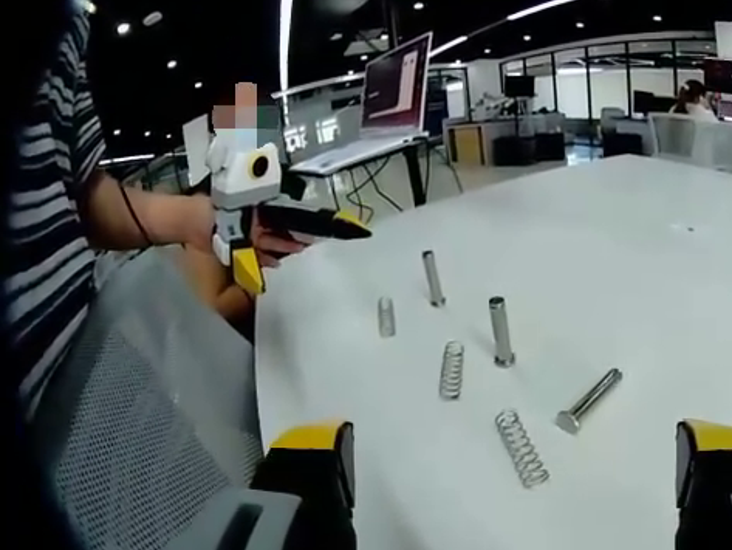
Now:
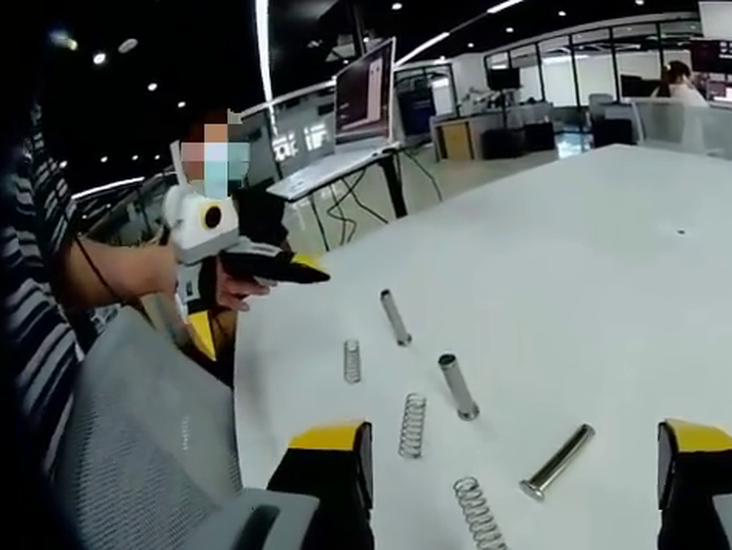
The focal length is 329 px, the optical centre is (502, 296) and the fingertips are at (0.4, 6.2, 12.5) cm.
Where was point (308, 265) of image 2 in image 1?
[352, 221]
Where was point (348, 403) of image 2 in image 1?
[381, 355]
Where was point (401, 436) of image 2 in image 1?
[441, 379]
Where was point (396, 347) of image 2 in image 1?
[430, 308]
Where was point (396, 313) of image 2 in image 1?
[435, 274]
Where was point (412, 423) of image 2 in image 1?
[451, 369]
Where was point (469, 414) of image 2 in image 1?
[506, 361]
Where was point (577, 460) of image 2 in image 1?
[608, 398]
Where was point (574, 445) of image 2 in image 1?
[605, 384]
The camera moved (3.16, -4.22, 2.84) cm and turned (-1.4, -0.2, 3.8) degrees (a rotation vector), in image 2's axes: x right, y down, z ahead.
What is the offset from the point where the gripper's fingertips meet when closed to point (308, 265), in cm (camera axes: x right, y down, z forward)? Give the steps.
In image 1: (352, 221)
Lens distortion: too large to triangulate
Depth by eye ~ 27.8 cm
Right of the camera ~ -18.9 cm
Down from the camera ~ -2.9 cm
From the fingertips = (right, down, depth) - fingertips = (-18.9, -2.9, 27.8) - (0.4, 6.2, 12.5) = (-19.3, -9.1, 15.3) cm
Is that point where the fingertips would close? no
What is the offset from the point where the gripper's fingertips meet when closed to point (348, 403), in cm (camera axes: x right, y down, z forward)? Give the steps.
In image 1: (381, 355)
Lens distortion: too large to triangulate
Depth by eye ~ 25.6 cm
Right of the camera ~ -13.6 cm
Down from the camera ~ 9.5 cm
From the fingertips = (right, down, depth) - fingertips = (-13.6, 9.5, 25.6) - (0.4, 6.2, 12.5) = (-14.0, 3.3, 13.1) cm
Is that point where the fingertips would close? no
